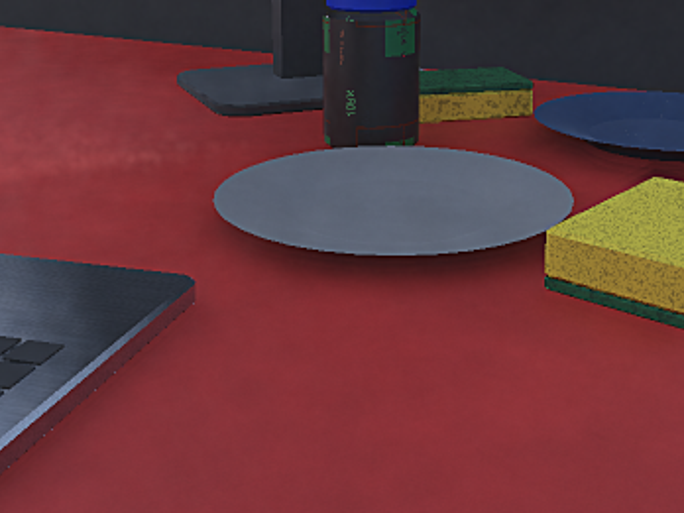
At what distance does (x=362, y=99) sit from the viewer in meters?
0.674

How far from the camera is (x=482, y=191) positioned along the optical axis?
1.970 ft

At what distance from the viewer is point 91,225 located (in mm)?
569

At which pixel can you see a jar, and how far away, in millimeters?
[370,63], 665 millimeters

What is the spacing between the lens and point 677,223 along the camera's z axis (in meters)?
0.471

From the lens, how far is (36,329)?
415 millimetres

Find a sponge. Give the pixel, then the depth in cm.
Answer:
(665,250), 43.8 cm

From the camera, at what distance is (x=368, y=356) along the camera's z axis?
41.5 centimetres

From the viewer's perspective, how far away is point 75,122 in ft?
2.608

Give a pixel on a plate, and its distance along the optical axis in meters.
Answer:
(661, 124), 0.756 meters

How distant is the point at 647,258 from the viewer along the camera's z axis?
435 mm
